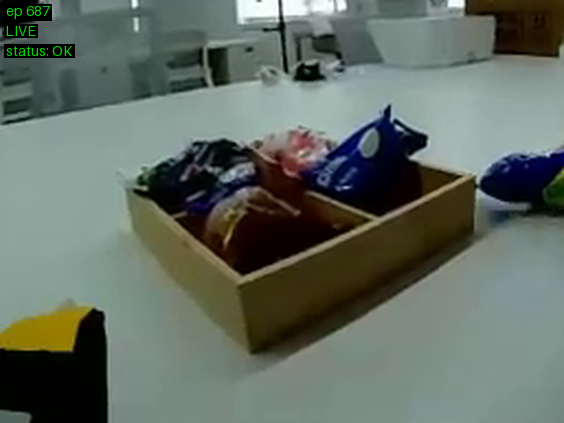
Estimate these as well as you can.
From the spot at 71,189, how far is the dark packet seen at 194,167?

9.9 inches.

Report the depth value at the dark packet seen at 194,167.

13.8 inches.

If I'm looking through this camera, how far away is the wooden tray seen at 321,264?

10.1 inches.

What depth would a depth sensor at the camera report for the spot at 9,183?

21.5 inches.

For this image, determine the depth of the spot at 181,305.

11.7 inches.

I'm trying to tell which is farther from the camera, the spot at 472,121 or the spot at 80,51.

The spot at 80,51.

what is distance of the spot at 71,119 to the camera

37.1 inches.

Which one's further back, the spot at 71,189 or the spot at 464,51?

The spot at 464,51.

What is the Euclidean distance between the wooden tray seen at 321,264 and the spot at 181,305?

4.0 inches.

